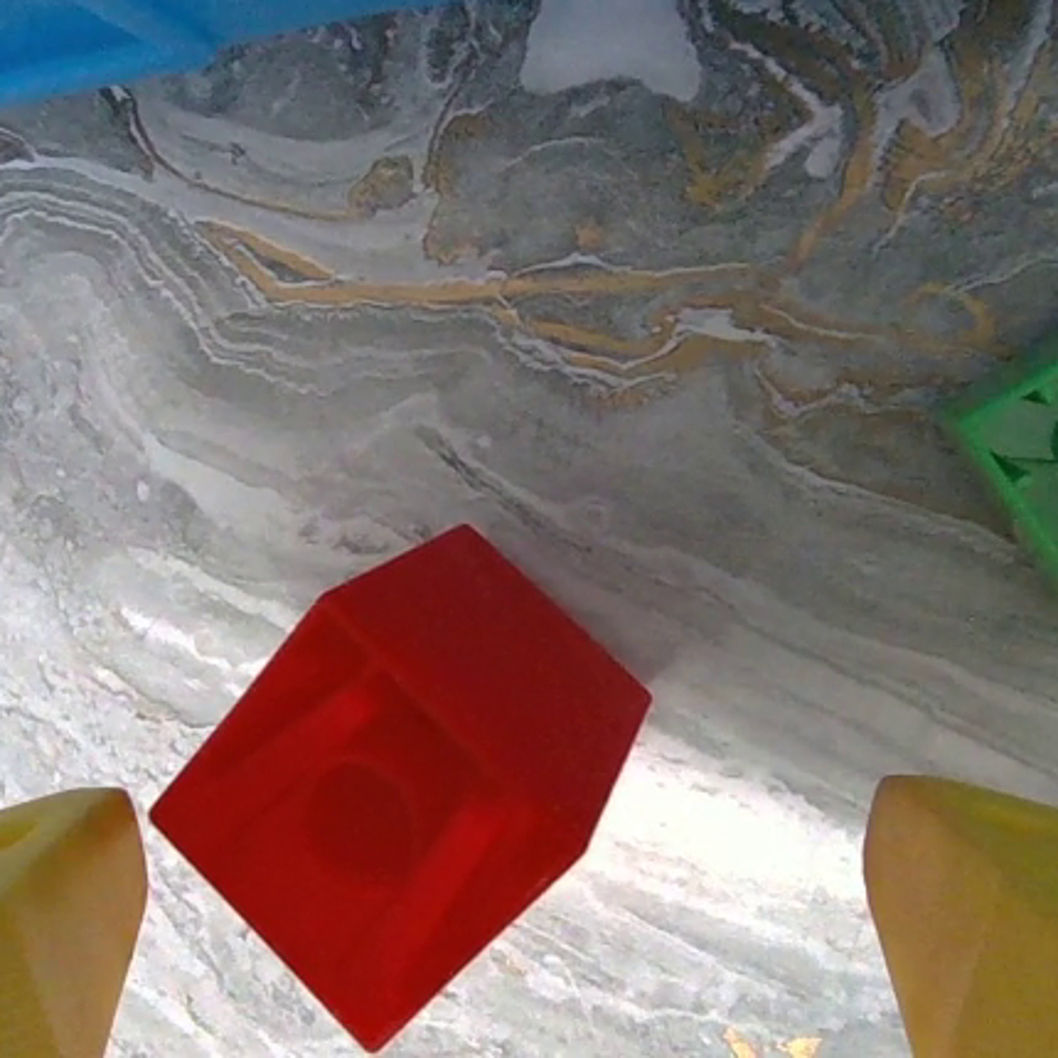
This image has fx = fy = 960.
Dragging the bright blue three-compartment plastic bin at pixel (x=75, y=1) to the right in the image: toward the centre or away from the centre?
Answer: toward the centre
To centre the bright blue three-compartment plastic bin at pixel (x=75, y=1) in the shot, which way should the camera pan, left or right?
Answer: left
